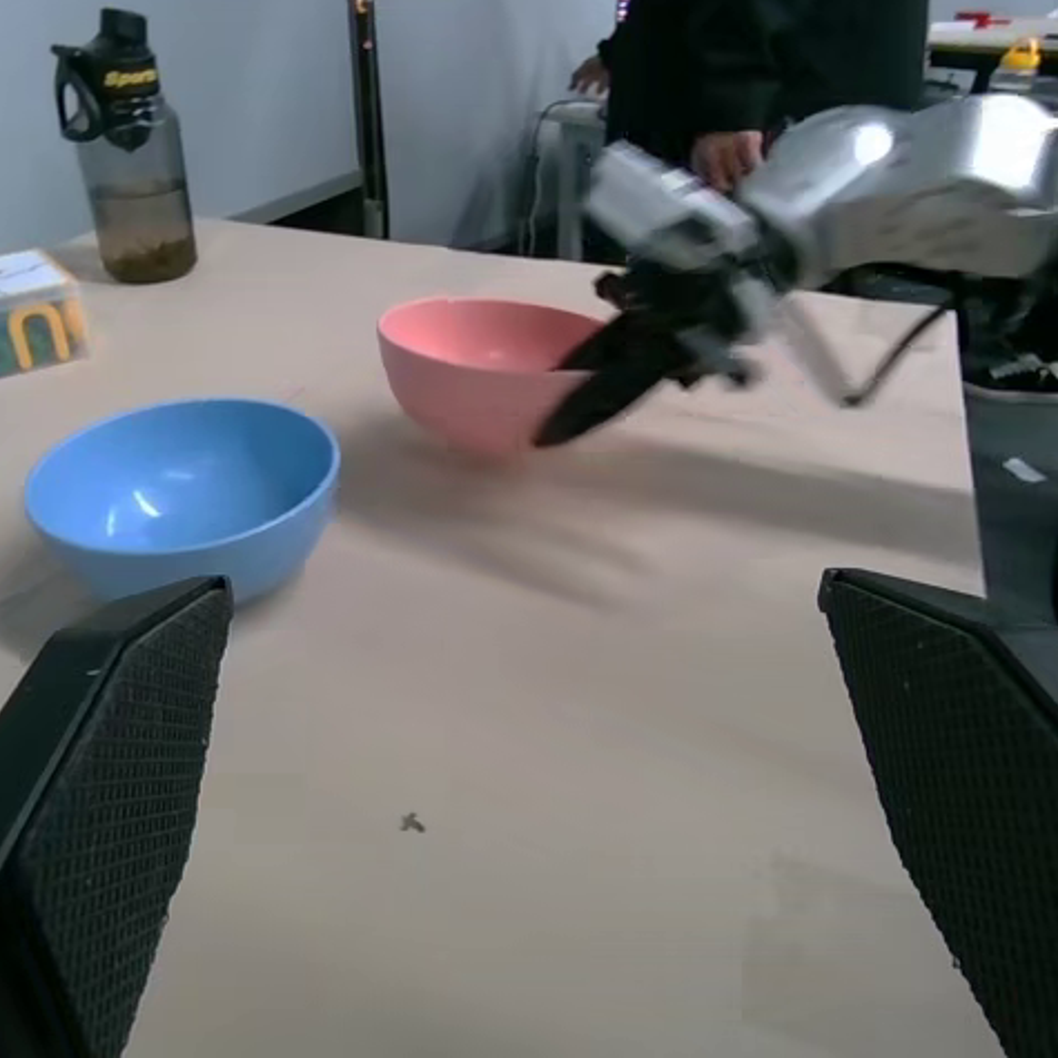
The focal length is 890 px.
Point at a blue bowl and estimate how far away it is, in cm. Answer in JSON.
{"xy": [172, 491], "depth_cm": 41.7}
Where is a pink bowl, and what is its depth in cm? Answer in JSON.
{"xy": [488, 388], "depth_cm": 40.7}
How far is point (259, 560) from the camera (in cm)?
34.6
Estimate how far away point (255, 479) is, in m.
0.42
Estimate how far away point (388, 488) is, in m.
0.45
